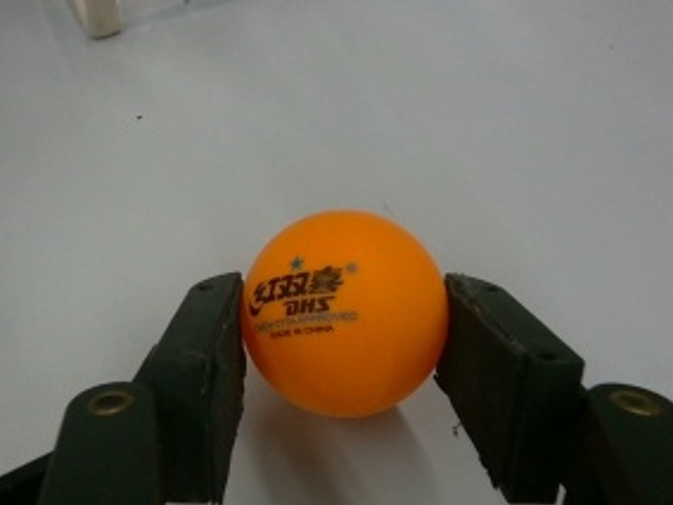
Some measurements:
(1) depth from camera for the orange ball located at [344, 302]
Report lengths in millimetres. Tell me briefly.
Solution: Measured from the camera, the orange ball located at [344, 302] is 69 millimetres away.
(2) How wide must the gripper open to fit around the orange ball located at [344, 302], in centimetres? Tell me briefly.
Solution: The true width of the orange ball located at [344, 302] is 3 centimetres.
